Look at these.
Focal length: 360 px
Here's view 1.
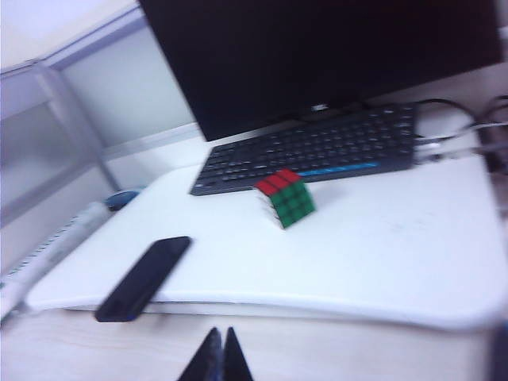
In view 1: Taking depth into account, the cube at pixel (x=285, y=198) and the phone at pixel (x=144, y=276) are 23.3cm apart.
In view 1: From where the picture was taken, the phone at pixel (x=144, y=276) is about 52.2cm away.
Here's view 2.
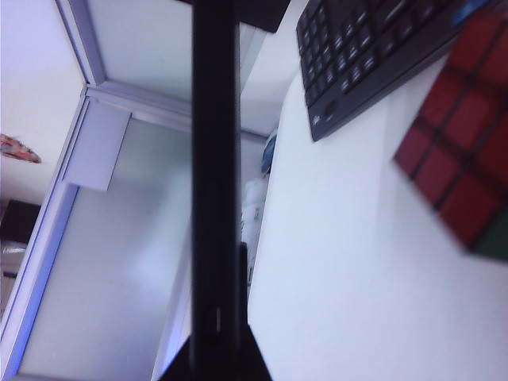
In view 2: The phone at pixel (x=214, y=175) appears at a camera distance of 7.7cm.
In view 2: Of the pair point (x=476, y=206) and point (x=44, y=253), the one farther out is point (x=44, y=253).
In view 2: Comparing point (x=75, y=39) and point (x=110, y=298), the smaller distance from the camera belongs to point (x=75, y=39).
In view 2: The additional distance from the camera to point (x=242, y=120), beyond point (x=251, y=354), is 69.4cm.
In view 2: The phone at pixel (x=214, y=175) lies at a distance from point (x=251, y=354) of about 4.3cm.
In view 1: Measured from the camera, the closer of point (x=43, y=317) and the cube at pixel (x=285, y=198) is the cube at pixel (x=285, y=198).
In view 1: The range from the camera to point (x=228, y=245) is 52.9cm.
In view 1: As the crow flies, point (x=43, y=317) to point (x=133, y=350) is 28.4cm.
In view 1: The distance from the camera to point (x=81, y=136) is 100.3cm.
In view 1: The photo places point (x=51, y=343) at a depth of 58.8cm.
